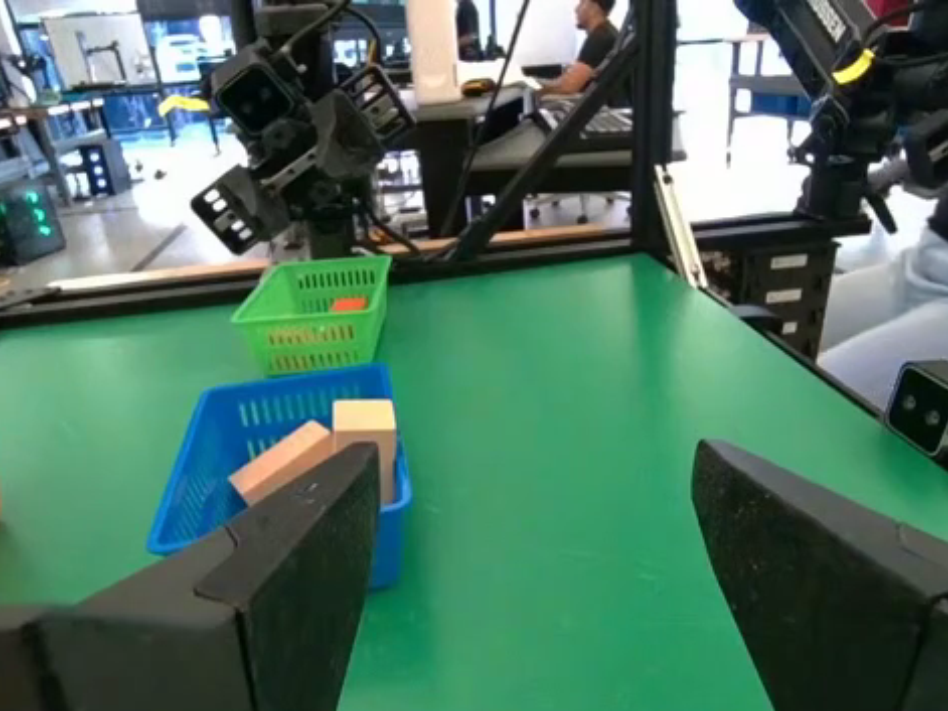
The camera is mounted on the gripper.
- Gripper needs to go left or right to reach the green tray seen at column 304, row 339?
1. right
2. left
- 2
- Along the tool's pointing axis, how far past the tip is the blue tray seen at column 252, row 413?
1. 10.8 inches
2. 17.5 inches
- 1
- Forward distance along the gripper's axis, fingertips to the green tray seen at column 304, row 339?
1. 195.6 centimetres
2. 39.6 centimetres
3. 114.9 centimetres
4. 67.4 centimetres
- 2
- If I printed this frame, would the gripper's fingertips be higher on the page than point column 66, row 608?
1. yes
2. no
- 1
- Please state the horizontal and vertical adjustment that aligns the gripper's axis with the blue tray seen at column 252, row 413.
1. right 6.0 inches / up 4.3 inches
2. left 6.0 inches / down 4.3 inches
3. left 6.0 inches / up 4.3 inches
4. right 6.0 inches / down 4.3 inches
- 2
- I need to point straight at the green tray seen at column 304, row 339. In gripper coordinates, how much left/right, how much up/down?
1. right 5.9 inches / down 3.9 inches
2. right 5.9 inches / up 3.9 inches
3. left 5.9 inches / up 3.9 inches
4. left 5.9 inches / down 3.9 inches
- 4
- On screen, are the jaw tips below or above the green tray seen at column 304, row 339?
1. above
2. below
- 2
